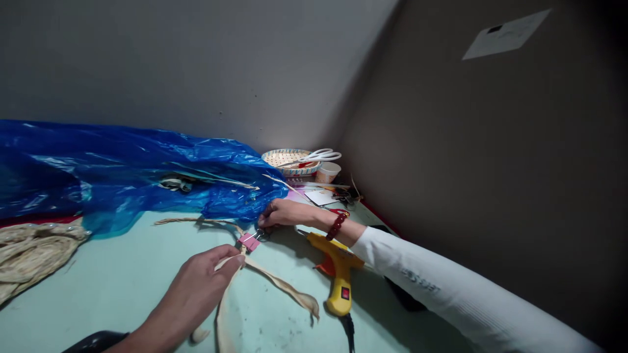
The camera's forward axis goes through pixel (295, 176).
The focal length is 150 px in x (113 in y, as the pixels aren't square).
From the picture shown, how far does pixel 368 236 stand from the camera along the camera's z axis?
184mm

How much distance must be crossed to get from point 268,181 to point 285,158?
0.547 feet

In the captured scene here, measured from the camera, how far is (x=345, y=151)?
486 millimetres

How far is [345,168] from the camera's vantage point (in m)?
0.499

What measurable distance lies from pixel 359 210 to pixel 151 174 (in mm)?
475

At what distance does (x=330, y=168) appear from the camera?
43.2 cm

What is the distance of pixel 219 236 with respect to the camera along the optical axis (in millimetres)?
270

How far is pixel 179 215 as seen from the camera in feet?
0.963

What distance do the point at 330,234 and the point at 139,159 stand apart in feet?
1.271

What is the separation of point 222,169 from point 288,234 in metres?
0.266

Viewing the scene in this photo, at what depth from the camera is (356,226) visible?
7.70 inches

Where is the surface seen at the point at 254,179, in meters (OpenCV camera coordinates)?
(-0.104, 0.009, 0.387)

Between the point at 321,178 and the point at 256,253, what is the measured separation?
0.977 feet

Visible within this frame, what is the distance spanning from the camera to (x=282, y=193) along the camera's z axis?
0.309 metres

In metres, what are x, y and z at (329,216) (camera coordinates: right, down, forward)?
(0.047, 0.073, 0.209)

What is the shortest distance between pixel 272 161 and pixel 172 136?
24.1 centimetres

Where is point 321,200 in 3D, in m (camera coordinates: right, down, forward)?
(0.069, 0.082, 0.401)

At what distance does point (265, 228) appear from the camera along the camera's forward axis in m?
0.285
